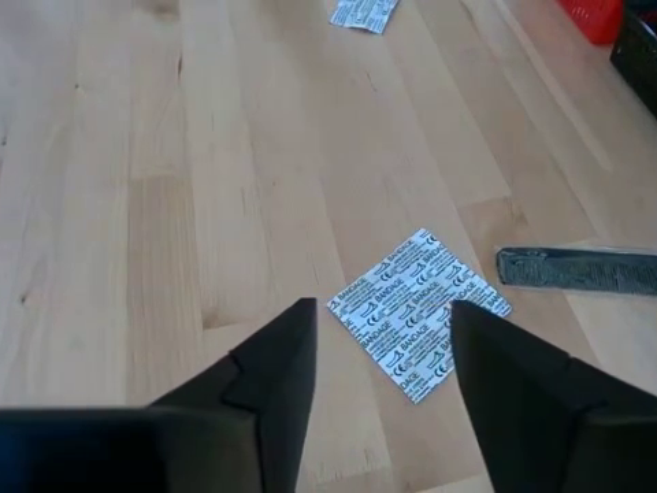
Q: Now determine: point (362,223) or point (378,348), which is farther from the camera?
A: point (362,223)
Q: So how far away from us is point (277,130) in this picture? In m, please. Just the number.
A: 0.363
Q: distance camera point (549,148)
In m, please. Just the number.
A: 0.352
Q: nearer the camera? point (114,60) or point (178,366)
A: point (178,366)
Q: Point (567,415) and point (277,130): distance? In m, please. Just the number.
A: 0.333
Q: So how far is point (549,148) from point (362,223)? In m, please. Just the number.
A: 0.171
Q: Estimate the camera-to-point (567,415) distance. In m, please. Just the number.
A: 0.060
